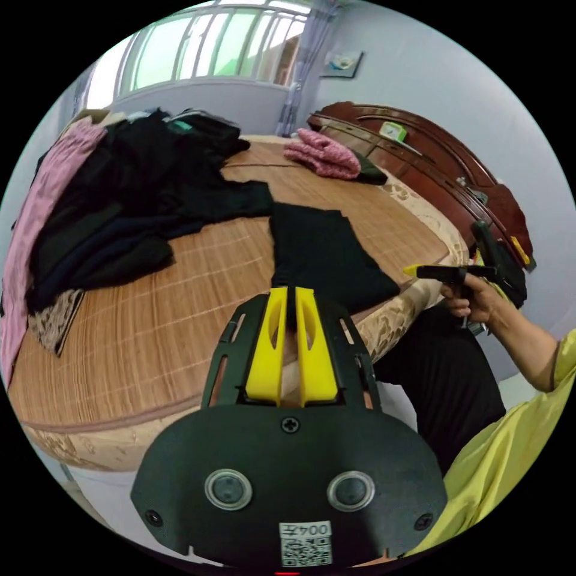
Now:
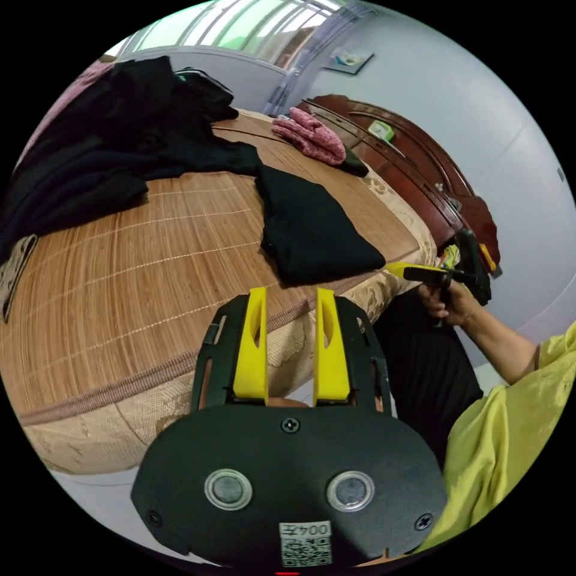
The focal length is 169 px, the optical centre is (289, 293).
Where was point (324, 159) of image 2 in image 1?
[340, 176]
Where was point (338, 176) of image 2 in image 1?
[355, 191]
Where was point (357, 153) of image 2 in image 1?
[373, 160]
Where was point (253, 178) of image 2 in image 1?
[267, 218]
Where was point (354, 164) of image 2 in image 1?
[372, 173]
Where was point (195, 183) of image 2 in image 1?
[213, 236]
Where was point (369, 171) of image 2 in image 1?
[388, 177]
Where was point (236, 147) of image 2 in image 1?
[248, 188]
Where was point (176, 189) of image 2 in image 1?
[198, 245]
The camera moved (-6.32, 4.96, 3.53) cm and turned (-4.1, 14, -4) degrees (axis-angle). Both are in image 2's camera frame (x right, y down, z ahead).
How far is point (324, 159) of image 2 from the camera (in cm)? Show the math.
Same point in image 1: (340, 176)
Lens distortion: too large to triangulate
Depth ~ 79.4 cm
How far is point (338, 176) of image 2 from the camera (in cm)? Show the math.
Same point in image 1: (355, 191)
Lens distortion: too large to triangulate
Depth ~ 77.3 cm
